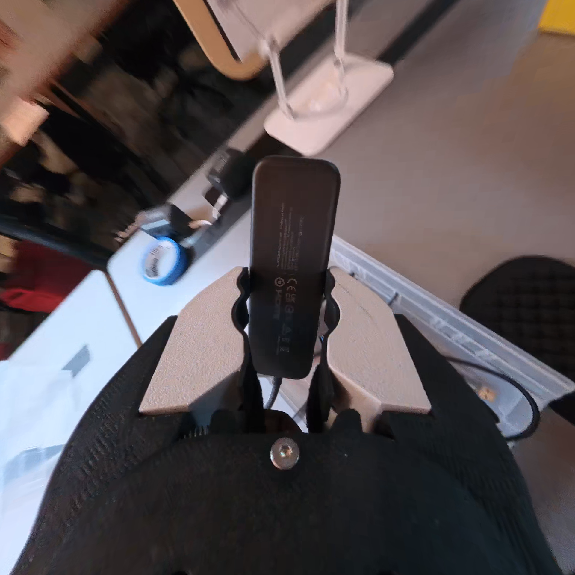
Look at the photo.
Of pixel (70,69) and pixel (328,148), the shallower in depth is pixel (328,148).
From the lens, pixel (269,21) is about 31.6 cm away.
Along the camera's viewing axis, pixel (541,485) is 22.9 cm out.
